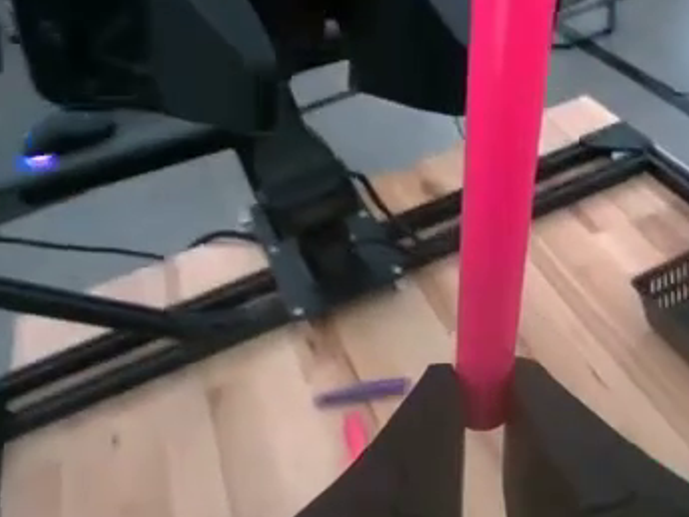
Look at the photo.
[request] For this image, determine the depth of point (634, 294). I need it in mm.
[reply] 580 millimeters
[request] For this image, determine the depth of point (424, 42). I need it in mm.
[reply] 123 millimeters
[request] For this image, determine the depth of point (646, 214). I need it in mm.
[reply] 652 millimeters
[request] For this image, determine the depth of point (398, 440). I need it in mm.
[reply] 74 millimeters
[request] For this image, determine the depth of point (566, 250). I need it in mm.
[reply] 645 millimeters
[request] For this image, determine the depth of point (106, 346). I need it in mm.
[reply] 691 millimeters
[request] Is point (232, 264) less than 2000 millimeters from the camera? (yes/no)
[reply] Yes
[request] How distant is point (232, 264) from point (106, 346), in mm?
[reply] 159 millimeters
